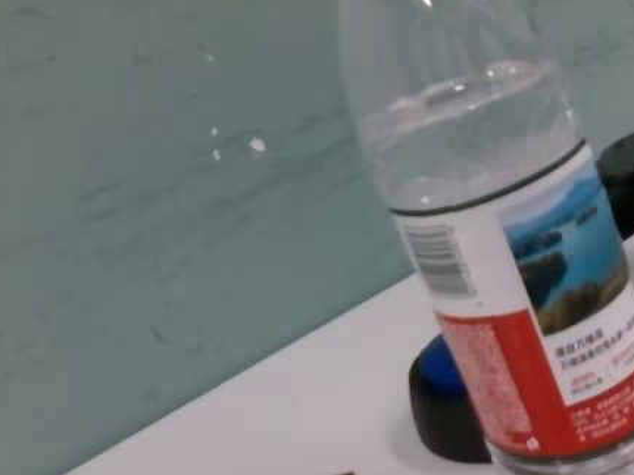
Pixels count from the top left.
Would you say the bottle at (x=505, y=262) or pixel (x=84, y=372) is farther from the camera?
Farther: pixel (x=84, y=372)
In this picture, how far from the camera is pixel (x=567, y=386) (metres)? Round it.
Approximately 0.26 m.
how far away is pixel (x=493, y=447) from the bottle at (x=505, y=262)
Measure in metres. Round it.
It comes to 0.08 m.
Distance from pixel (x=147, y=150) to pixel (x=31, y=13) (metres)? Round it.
0.09 m or so.
